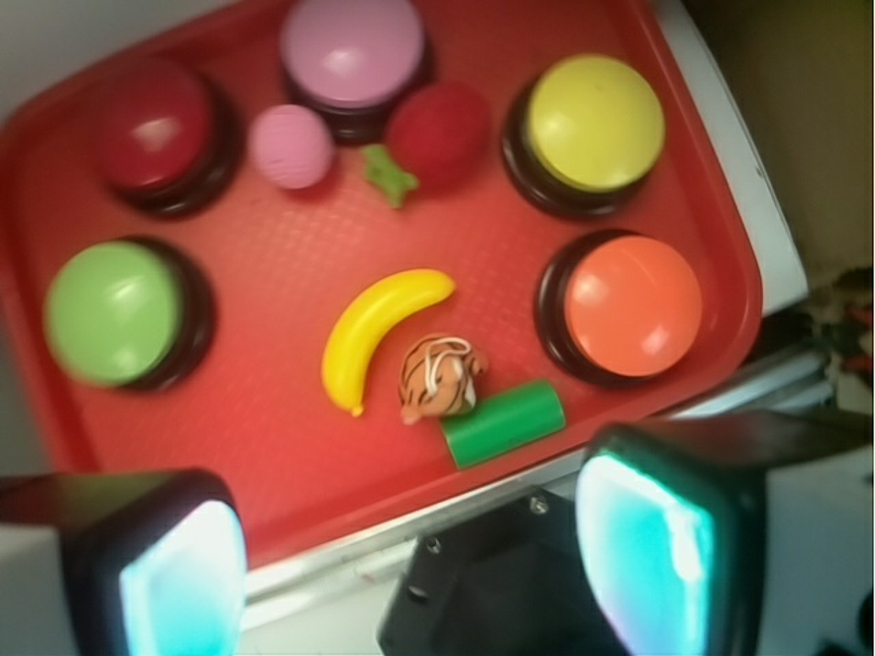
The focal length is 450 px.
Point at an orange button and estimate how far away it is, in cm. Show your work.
Location: (633, 294)
Edge pixels: (585, 257), (683, 355)
Apparent size = √((683 - 585)² + (355 - 257)²) = 139 px
True size ≈ 7.0 cm
Distance = focal length × true size / apparent size = 450 × 7.0 / 139 = 22.7 cm
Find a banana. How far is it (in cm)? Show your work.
Location: (397, 297)
Edge pixels: (328, 395), (422, 269)
Apparent size = √((422 - 328)² + (395 - 269)²) = 157 px
True size ≈ 8.2 cm
Distance = focal length × true size / apparent size = 450 × 8.2 / 157 = 23.5 cm
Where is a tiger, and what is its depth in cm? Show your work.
Location: (442, 365)
Edge pixels: (401, 379), (472, 379)
Apparent size = 472 - 401 = 71 px
True size ≈ 3.4 cm
Distance = focal length × true size / apparent size = 450 × 3.4 / 71 = 21.5 cm
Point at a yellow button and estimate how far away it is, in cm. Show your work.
Location: (596, 123)
Edge pixels: (595, 55), (595, 192)
Apparent size = 192 - 55 = 137 px
True size ≈ 7.0 cm
Distance = focal length × true size / apparent size = 450 × 7.0 / 137 = 23.0 cm
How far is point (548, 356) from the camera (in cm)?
24.7
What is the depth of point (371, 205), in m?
0.25
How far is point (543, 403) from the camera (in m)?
0.23
